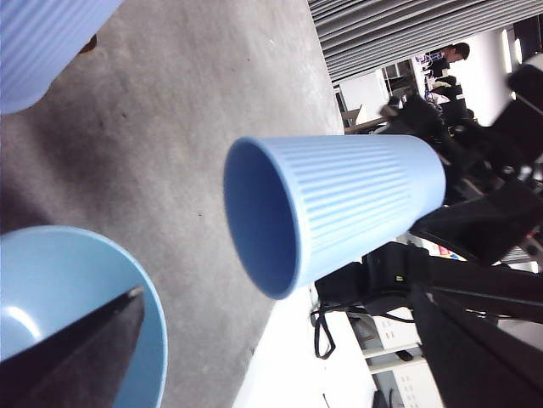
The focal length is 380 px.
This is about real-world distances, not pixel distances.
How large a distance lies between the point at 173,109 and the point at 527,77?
268mm

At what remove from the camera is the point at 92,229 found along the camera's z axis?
0.244m

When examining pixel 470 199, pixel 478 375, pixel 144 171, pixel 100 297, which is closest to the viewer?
pixel 478 375

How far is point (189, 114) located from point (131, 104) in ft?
0.230

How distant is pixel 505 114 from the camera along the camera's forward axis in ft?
0.894

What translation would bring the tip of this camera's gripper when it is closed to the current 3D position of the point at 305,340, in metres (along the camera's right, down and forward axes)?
(0.035, 0.145, 0.373)

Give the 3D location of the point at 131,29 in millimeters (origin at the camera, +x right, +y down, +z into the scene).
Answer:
(-116, -139, 309)

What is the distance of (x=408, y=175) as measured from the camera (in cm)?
17.3

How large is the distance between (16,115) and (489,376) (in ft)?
0.808

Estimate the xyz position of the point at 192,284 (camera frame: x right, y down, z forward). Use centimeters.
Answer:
(-7.1, 6.6, 32.0)

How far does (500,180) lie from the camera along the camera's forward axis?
0.830 ft

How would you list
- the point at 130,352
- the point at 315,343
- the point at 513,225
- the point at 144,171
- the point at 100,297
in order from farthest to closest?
the point at 315,343 → the point at 144,171 → the point at 513,225 → the point at 100,297 → the point at 130,352

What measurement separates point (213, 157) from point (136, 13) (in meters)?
0.137

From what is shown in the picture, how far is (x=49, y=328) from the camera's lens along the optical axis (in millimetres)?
196

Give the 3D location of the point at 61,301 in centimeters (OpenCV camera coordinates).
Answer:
(-10.9, 4.9, 19.5)

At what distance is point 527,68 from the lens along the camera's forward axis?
0.835ft

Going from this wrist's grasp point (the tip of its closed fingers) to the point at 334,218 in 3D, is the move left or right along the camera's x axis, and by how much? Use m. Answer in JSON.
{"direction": "right", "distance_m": 0.019}

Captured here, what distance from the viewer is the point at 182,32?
0.371 metres

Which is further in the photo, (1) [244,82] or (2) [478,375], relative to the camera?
(1) [244,82]

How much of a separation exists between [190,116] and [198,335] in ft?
0.634

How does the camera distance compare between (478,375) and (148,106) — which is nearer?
(478,375)

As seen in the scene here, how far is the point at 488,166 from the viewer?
0.258 meters

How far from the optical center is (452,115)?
0.910 ft

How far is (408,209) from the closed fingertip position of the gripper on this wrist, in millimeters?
81

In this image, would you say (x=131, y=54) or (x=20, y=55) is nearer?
(x=20, y=55)

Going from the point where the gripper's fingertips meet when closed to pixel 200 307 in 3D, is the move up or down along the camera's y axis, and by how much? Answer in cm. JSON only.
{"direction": "down", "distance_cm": 5.7}

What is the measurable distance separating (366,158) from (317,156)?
2.8cm
